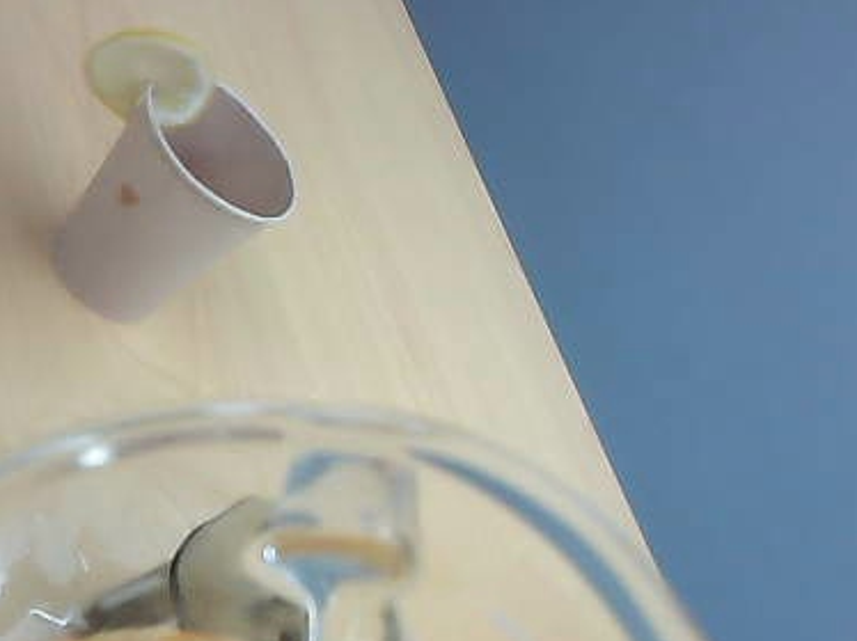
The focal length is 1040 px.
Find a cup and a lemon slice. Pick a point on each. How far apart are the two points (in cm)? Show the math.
Cup: pixel (179, 195), depth ≈ 40.4 cm
Lemon slice: pixel (134, 60), depth ≈ 39.7 cm
Gap in the image plane ≈ 5.2 cm
Depth gap = 40.4 - 39.7 = 0.7 cm
Total distance = sqrt(gap in the image plane^2 + depth gap^2) = sqrt(5.2^2 + 0.7^2) = 5.2 cm
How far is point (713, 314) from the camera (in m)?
1.638
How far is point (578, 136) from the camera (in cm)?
182.1
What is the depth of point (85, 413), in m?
0.427
